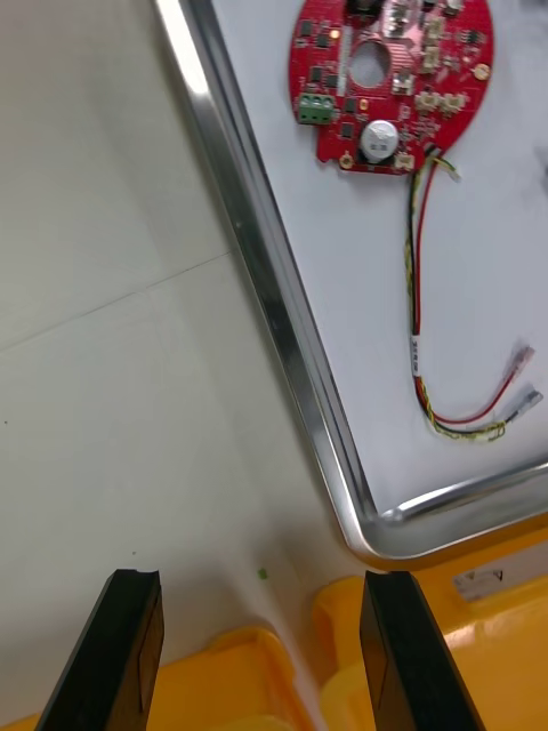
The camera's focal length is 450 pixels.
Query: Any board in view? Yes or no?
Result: yes
